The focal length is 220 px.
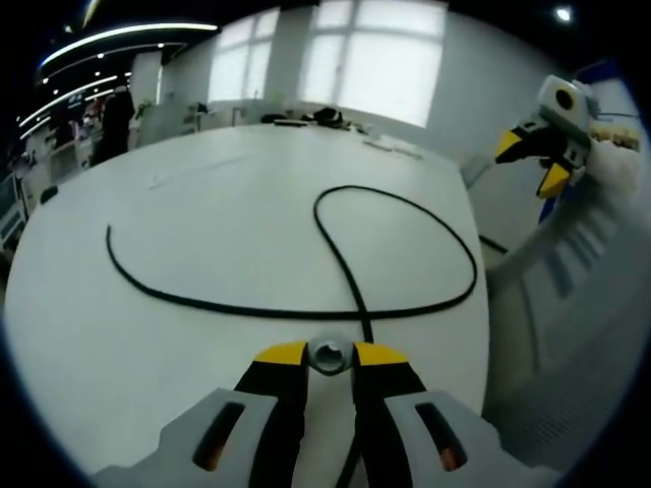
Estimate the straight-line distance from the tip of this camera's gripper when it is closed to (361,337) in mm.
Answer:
52

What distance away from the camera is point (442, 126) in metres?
1.786

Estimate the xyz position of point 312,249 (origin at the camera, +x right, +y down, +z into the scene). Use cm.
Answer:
(-1.7, 0.5, 24.0)

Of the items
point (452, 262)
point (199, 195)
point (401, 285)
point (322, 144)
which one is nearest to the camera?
point (401, 285)

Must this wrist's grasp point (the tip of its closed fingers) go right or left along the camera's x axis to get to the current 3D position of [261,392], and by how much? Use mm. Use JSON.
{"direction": "left", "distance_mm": 26}

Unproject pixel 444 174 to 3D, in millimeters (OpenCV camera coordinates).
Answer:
(501, -305, 799)

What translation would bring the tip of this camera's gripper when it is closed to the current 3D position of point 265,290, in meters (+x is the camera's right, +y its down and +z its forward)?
(-0.059, -0.018, 0.067)

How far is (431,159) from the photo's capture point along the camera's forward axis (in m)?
1.112

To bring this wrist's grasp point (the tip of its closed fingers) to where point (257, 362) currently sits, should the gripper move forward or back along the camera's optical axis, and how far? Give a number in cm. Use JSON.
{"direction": "back", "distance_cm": 3.9}

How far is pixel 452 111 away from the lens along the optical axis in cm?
164.8

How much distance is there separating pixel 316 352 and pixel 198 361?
9.4 centimetres

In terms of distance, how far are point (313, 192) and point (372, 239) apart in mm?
150

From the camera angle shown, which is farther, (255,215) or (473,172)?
(473,172)

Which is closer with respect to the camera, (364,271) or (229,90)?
(364,271)

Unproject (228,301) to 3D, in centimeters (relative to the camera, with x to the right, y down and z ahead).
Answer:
(-8.5, 4.8, 16.4)

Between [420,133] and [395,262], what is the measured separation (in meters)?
2.285

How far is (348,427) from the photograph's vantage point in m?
0.099

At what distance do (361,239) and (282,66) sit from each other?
3.164 m

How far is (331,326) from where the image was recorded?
0.164m

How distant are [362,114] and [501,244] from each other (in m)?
2.269

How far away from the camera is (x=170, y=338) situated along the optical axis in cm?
12.1

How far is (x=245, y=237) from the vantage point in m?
0.238

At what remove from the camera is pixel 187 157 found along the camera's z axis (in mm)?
478

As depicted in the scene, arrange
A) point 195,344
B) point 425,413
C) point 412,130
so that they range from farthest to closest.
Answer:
point 412,130 > point 195,344 > point 425,413

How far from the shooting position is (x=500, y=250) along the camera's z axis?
2.002 meters

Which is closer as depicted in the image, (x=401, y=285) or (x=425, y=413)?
(x=425, y=413)

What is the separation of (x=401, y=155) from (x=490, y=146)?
162.5 centimetres
